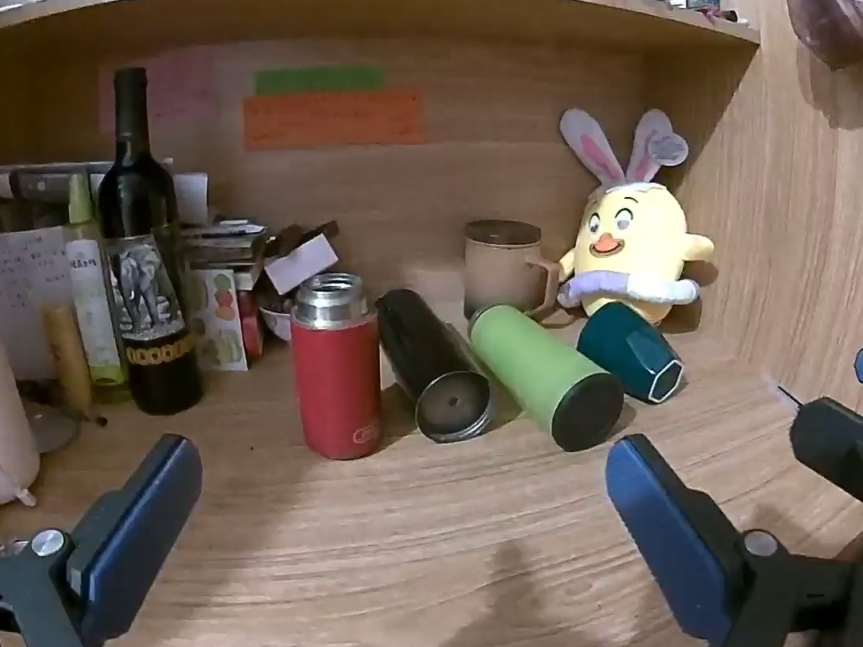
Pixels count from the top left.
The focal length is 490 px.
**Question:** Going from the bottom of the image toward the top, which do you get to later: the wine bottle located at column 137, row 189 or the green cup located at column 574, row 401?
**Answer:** the wine bottle

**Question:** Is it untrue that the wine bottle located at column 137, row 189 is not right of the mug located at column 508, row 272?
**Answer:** no

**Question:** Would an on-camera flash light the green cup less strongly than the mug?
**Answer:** no

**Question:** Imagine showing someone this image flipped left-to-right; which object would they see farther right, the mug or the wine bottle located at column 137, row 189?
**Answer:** the wine bottle

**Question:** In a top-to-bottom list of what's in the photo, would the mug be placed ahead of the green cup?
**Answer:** yes

